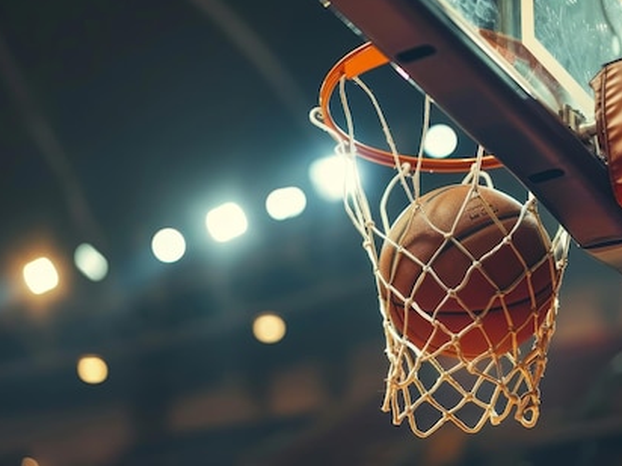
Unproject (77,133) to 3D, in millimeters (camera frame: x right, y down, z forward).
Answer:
(-822, -351, 4051)

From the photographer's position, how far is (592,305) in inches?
171

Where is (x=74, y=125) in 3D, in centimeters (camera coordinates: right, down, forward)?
(-83, -38, 405)

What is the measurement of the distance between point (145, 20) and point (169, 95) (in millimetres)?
285

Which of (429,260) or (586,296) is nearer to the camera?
(429,260)

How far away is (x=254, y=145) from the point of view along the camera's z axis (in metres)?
4.17

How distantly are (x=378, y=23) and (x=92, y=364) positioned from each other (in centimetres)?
303

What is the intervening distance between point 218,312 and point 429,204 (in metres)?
2.34

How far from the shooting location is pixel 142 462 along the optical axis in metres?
3.99

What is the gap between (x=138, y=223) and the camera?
4.10m

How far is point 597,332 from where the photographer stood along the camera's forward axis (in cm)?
435

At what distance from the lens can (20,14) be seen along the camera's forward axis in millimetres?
4041

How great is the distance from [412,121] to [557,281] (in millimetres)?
2419

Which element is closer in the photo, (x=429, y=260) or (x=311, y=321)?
(x=429, y=260)

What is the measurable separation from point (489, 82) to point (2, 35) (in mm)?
3052

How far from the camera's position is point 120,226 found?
4.09 meters

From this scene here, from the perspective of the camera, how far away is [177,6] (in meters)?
4.13

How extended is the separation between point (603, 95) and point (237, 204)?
9.08 feet

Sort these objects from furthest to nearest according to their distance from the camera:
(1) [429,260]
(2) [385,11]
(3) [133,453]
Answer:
(3) [133,453] → (1) [429,260] → (2) [385,11]

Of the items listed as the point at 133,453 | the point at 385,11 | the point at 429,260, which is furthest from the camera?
the point at 133,453

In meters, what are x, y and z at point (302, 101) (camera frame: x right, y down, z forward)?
(-0.03, -0.48, 4.18)

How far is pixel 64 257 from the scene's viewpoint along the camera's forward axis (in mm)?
4057

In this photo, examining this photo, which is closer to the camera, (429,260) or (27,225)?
(429,260)
